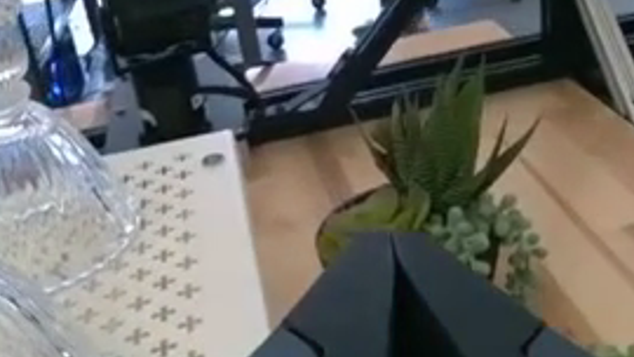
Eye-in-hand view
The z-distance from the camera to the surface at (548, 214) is 53 centimetres.
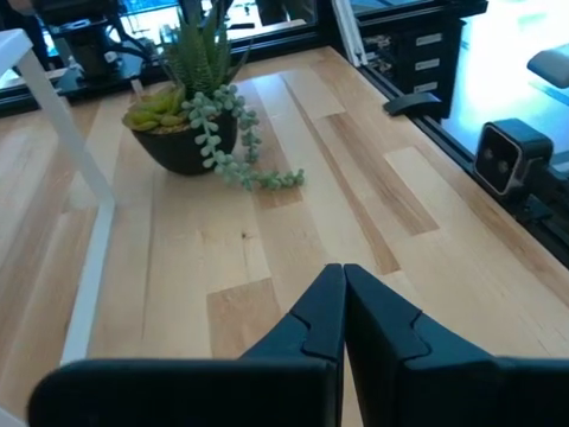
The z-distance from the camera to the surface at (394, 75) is 68 centimetres.
